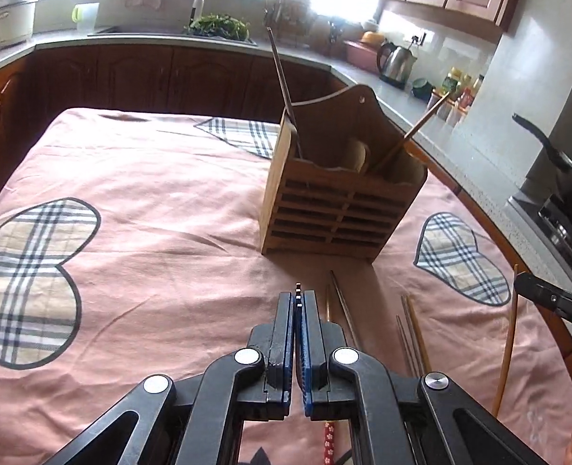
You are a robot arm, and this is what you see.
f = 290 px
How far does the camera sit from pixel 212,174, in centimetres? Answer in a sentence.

The camera sees pixel 212,174 at a depth of 38.9 centimeters.

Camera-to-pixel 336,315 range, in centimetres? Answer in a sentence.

Seen from the camera, pixel 336,315 lies at a depth of 27.6 centimeters.

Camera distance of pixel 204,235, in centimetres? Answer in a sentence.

The z-distance from the camera to pixel 204,235 is 30.6 centimeters.

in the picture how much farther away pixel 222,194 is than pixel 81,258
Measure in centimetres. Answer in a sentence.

From the viewpoint, pixel 222,194 is farther than pixel 81,258 by approximately 12.9 centimeters.

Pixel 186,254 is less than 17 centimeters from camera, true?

No

